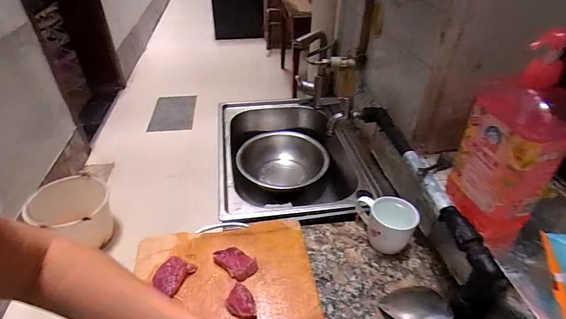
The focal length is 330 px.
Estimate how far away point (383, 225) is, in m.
0.58
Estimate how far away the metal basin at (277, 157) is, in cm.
106.4
